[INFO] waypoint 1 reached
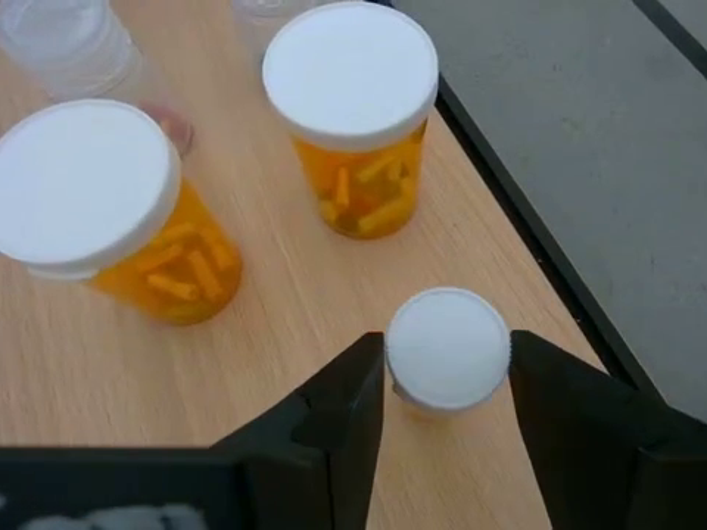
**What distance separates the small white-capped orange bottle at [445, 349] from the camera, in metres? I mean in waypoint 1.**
Measured from the camera, the small white-capped orange bottle at [445, 349] is 0.094 metres away.

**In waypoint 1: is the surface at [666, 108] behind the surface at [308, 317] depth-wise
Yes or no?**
Yes.

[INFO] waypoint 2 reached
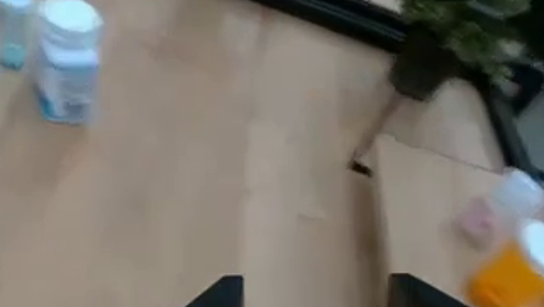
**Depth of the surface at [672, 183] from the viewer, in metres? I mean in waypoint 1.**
The surface at [672, 183] lies at roughly 1.118 metres from the camera.

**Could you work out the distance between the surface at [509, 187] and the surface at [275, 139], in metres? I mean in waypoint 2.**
The surface at [509, 187] and the surface at [275, 139] sit about 0.202 metres from each other.

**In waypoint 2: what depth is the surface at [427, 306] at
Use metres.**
From the look of it, the surface at [427, 306] is 0.086 metres from the camera.

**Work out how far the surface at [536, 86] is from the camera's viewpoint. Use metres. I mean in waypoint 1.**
Along the camera's viewing axis, the surface at [536, 86] is 1.266 metres out.

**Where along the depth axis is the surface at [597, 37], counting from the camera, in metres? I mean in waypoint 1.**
The distance from the camera to the surface at [597, 37] is 1.312 metres.

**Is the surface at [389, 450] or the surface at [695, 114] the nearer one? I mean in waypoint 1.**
Depth-wise, of the surface at [389, 450] and the surface at [695, 114], the nearer is the surface at [389, 450].

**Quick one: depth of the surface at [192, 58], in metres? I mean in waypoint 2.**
The camera sees the surface at [192, 58] at a depth of 0.544 metres.

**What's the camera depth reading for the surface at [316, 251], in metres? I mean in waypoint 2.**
In camera coordinates, the surface at [316, 251] has a depth of 0.431 metres.

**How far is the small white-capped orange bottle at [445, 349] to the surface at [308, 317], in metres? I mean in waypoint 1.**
The distance of the small white-capped orange bottle at [445, 349] from the surface at [308, 317] is about 0.079 metres.

